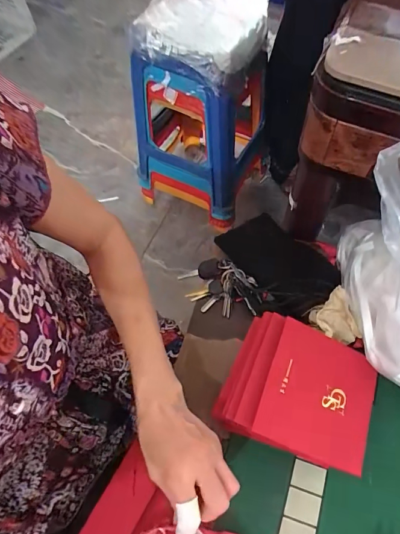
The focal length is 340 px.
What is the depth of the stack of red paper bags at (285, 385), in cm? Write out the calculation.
Endpoints: (230, 368), (369, 423)
Actual size ≈ 18.2 cm
Apparent size = √((369 − 230)² + (423 − 368)²) = 149 px
Distance from the camera = focal length × actual size ÷ apparent size = 340 × 18.2 ÷ 149 = 41.5 cm
